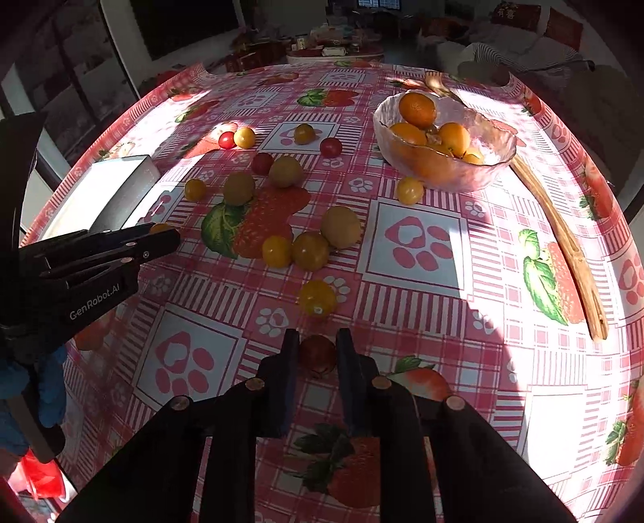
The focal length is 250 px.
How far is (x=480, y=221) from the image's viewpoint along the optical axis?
0.518 feet

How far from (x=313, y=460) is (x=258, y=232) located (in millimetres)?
151

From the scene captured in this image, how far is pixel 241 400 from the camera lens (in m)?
0.06

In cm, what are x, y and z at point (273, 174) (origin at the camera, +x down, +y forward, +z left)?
(-7.9, 18.3, 3.3)

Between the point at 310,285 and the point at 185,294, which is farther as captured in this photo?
the point at 185,294

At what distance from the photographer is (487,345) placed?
116 millimetres

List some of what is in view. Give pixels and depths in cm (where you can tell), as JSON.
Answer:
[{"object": "wooden tong", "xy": [564, 241]}, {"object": "red cherry tomato", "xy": [317, 354], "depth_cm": 11.3}, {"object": "yellow tomato", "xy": [317, 299], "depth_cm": 13.1}, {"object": "glass bowl", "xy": [495, 133]}]

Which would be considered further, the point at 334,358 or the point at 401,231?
the point at 401,231

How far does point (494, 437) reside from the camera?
0.04m

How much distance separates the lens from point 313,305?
13.1cm

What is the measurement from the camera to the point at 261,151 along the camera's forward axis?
9.04 inches

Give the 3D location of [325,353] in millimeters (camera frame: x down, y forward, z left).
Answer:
(37, 113, -5)

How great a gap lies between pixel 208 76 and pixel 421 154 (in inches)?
26.28

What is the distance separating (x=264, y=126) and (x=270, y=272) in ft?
0.70

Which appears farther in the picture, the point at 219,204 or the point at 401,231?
the point at 219,204

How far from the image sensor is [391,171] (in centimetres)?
19.3

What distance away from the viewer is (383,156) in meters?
0.19

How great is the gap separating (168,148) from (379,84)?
347mm
